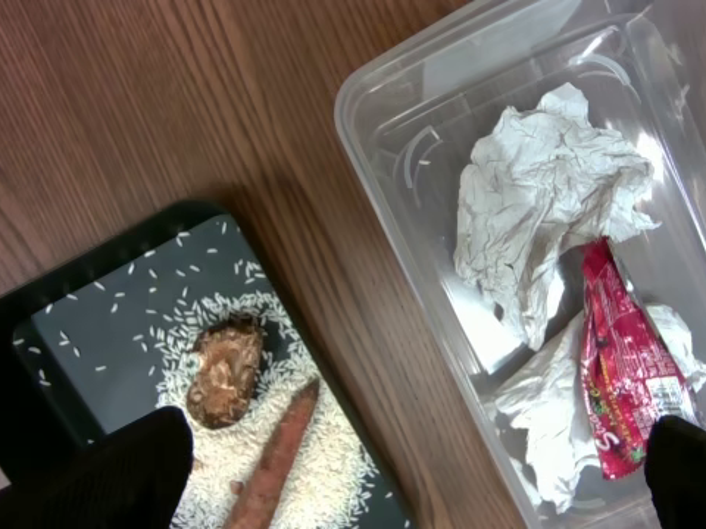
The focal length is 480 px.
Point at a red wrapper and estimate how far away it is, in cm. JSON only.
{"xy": [636, 390], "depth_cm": 27.2}
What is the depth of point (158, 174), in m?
0.290
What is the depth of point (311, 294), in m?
0.303
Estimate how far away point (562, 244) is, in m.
0.275
